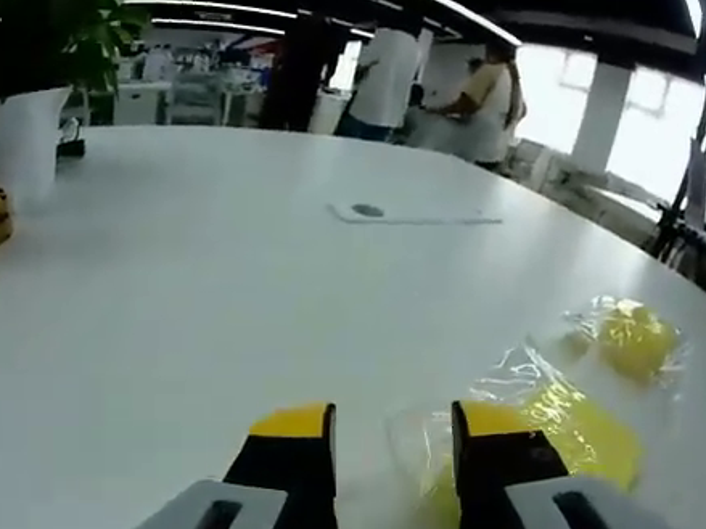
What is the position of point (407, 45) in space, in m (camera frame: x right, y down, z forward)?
(0.333, -1.479, 1.945)

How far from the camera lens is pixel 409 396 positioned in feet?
0.60

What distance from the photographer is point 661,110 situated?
2.75m

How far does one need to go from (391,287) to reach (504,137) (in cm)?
199.0

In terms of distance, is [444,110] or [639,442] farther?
[444,110]

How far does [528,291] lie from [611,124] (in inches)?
197.97

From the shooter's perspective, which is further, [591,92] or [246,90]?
[591,92]

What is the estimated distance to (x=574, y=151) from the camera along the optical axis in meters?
4.00

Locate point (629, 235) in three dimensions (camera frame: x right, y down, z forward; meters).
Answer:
(1.784, -0.167, 1.672)

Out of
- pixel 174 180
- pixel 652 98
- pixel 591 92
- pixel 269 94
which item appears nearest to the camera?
pixel 174 180

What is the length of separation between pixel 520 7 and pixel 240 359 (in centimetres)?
544.9

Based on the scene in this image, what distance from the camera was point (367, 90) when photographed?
206.9cm

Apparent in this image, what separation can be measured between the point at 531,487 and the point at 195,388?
6.19 inches

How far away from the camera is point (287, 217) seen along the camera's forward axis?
1.204ft

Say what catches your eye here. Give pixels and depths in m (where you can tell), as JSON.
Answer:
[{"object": "potted plant", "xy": [18, 126]}, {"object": "square block", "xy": [568, 426]}, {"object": "round block", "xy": [629, 338], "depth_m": 0.210}, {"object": "white table", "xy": [179, 295], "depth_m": 0.216}]

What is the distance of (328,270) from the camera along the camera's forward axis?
28.6 centimetres

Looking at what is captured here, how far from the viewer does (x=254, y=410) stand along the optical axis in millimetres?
154

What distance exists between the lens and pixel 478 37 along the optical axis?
4.90 meters
